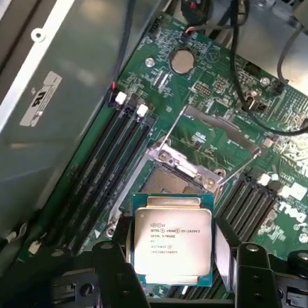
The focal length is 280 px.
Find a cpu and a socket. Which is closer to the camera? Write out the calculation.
Cpu: pixel (173, 239), depth ≈ 13.7 cm
Socket: pixel (169, 184), depth ≈ 24.5 cm
Depths: 13.7 < 24.5
Answer: cpu
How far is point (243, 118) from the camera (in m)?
0.25
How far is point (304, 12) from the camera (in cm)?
17.3
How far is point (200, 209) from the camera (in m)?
0.14
